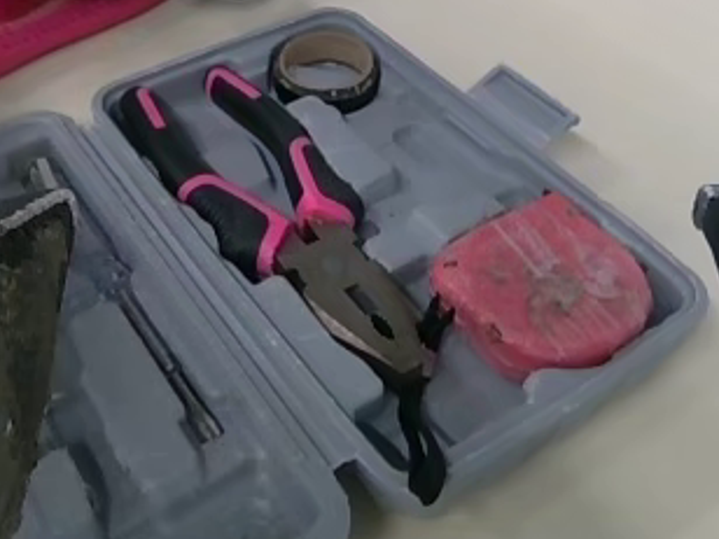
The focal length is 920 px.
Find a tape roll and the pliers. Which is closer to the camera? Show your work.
Tape roll: pixel (311, 47), depth ≈ 36.1 cm
Pliers: pixel (311, 246), depth ≈ 27.9 cm
Compare the depths: 27.9 < 36.1
Closer to the camera: pliers
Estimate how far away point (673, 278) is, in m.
0.269
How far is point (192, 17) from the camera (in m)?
0.410
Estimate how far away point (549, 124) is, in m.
0.320
